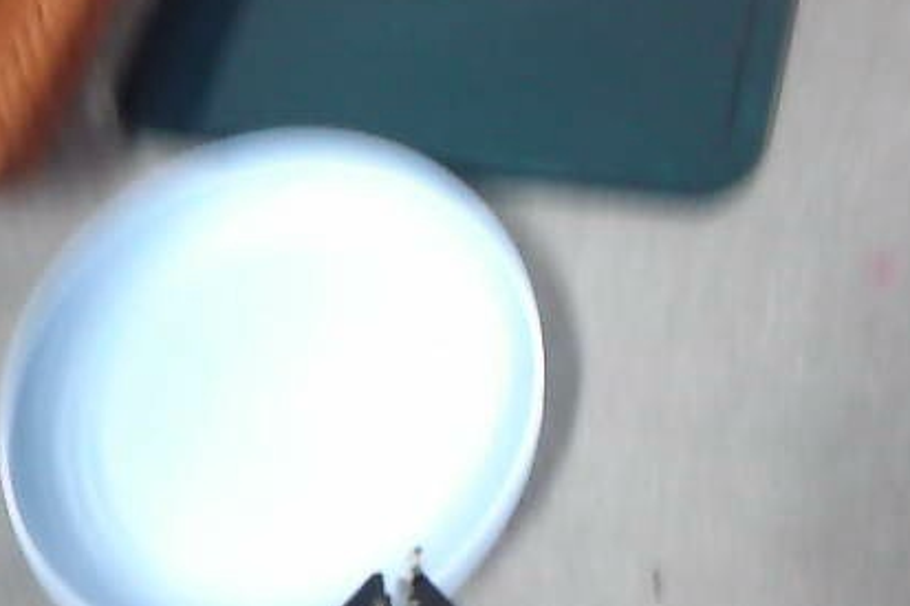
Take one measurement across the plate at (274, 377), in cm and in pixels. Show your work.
Physical span: about 20.2 cm
Edge pixels: (10, 514), (526, 277)
Apparent span = sqrt((526 - 10)^2 + (514 - 277)^2) = 568 px
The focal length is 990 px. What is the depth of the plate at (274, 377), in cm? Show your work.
Distance = focal length * physical span / apparent span = 990 * 20.2 / 568 = 35.2 cm
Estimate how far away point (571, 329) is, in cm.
34.7
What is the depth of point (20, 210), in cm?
42.1
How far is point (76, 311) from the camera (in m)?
0.391
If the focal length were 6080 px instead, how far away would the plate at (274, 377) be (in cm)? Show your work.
Distance = focal length * physical span / apparent span = 6080 * 20.2 / 568 = 216.2 cm
